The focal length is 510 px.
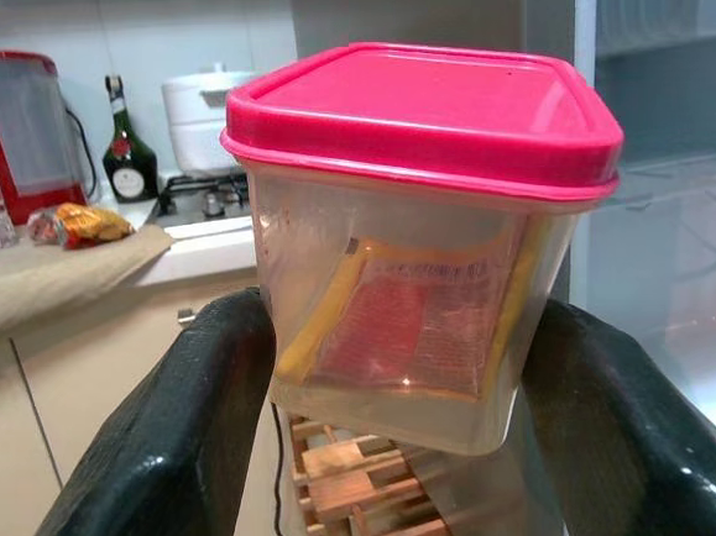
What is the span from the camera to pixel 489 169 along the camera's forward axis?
0.227 ft

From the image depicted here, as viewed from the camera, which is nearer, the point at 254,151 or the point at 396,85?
the point at 254,151

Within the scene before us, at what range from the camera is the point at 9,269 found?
56.9 cm

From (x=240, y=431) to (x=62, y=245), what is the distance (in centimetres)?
65.9

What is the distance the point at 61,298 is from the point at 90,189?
0.540 m

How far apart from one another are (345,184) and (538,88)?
5.2 centimetres

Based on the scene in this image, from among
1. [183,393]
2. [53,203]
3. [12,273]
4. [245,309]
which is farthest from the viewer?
[53,203]

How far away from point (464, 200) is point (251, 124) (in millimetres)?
34

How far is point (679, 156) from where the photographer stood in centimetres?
50.7

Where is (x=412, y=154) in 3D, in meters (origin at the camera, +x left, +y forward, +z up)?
(-0.008, 0.071, 0.016)

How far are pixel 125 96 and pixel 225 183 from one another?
1.102ft

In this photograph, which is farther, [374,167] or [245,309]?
[245,309]

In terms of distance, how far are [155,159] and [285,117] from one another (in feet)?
3.336

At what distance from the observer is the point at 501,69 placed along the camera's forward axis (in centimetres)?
11.7

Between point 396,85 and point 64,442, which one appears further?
point 64,442

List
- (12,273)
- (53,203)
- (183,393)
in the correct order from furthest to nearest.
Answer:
(53,203) > (12,273) > (183,393)

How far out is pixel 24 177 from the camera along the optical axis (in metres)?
0.829

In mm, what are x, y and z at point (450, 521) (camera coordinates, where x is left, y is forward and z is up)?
(-70, 379, -192)

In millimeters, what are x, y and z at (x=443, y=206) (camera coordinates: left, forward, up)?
(-13, 74, 9)

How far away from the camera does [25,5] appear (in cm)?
92.1

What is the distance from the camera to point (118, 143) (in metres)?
0.953

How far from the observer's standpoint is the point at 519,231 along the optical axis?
7.5 cm

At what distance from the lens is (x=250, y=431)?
8.9cm
